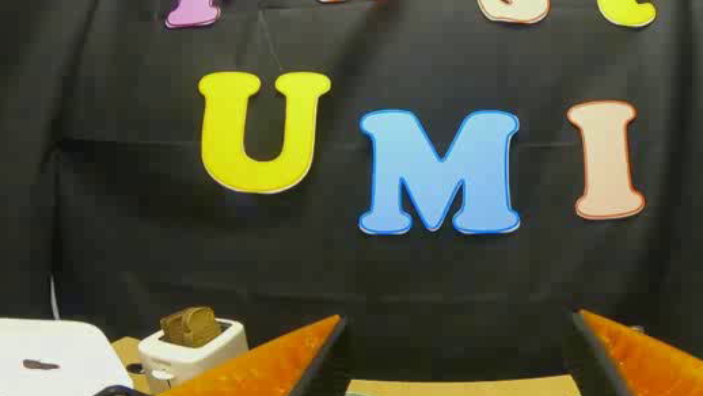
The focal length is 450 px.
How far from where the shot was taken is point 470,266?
0.913 m

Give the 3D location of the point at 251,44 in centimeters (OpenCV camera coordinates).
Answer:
(-27.3, -42.8, 102.9)

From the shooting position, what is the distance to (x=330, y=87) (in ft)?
3.264

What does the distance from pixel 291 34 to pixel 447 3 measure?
0.407 metres

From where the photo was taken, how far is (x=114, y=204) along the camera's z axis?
1.041 meters

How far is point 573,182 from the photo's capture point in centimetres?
87.5

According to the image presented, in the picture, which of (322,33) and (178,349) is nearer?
(178,349)

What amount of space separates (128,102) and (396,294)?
0.886 metres

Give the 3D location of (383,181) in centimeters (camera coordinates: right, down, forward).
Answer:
(7.0, -4.2, 95.7)

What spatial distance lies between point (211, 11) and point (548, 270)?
44.37 inches

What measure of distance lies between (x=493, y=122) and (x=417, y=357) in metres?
0.633

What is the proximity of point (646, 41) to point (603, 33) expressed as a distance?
12.6cm

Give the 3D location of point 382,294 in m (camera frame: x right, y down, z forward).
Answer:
(0.060, 0.245, 0.947)

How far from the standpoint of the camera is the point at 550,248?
87.7 cm

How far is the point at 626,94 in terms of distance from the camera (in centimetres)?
85.8

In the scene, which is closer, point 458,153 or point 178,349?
point 178,349

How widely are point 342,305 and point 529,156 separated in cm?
57.0

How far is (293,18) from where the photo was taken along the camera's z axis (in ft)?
3.350

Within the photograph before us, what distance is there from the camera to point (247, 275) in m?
1.005

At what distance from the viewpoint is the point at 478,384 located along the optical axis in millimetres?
771

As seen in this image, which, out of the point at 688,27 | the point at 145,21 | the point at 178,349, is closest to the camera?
the point at 178,349

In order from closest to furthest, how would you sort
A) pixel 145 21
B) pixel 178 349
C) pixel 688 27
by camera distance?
pixel 178 349
pixel 688 27
pixel 145 21
